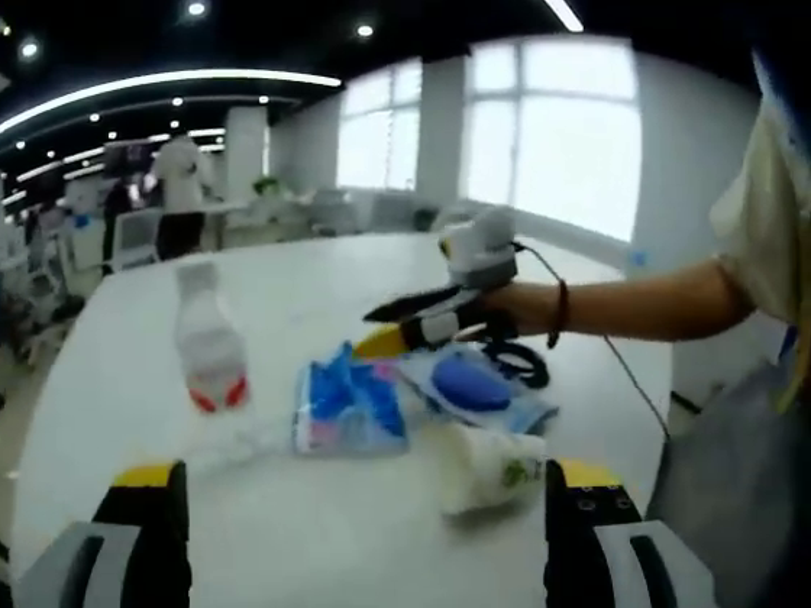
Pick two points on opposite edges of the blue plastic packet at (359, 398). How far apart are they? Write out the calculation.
Real size ≈ 10.3 cm
Opposite edges: (299, 398), (396, 398)
Size in pixels = 396 - 299 = 97 px
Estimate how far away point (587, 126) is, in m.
1.443
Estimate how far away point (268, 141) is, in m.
5.711
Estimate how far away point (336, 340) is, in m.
0.443
